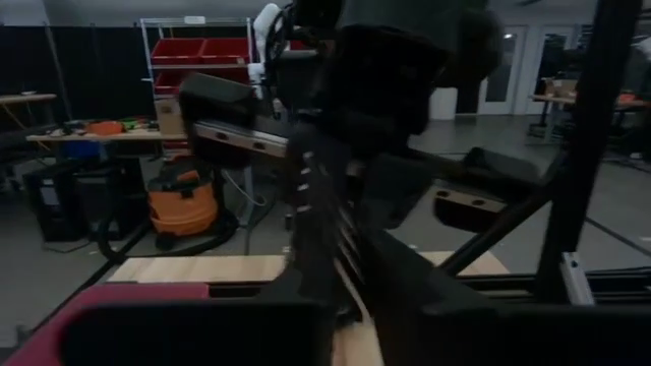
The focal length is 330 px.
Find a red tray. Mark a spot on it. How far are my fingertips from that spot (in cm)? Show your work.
Where the fingertips would meet: pixel (358, 243), depth ≈ 11.0 cm
Red tray: pixel (177, 51), depth ≈ 357.1 cm
Ahead = object depth - fingertip depth = 357.1 - 11.0 = 346.1 cm
Right of the fingertips ≈ -165.2 cm
Down from the fingertips ≈ -149.0 cm
Distance = sqrt(ahead^2 + right^2 + down^2) = sqrt(346.1^2 + (-165.2)^2 + (-149.0)^2) = 411.4 cm
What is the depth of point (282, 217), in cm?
271.9
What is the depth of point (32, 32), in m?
3.842
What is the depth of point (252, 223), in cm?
260.8
